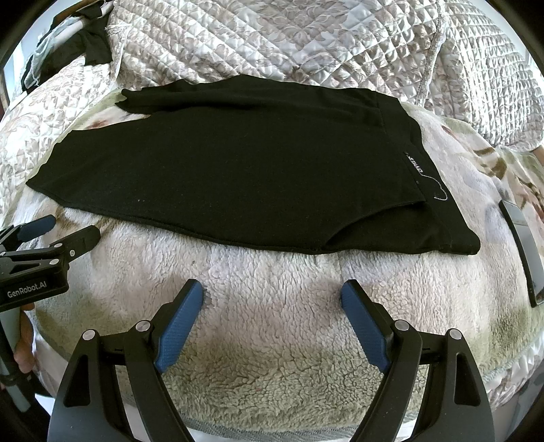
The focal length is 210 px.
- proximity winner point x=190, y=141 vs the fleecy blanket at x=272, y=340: The fleecy blanket at x=272, y=340.
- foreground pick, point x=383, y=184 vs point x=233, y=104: Point x=383, y=184.
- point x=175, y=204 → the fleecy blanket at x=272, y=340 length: 111 mm.
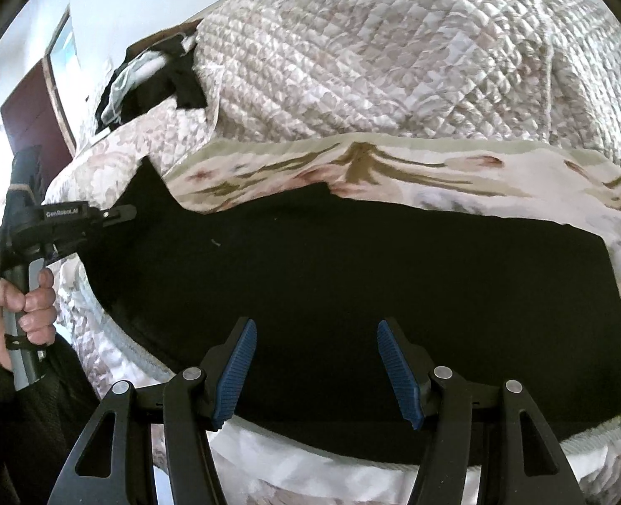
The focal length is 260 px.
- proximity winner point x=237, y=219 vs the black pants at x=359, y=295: The black pants at x=359, y=295.
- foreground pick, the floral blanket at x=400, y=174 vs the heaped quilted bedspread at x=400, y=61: The floral blanket.
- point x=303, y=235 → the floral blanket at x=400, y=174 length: 174 mm.
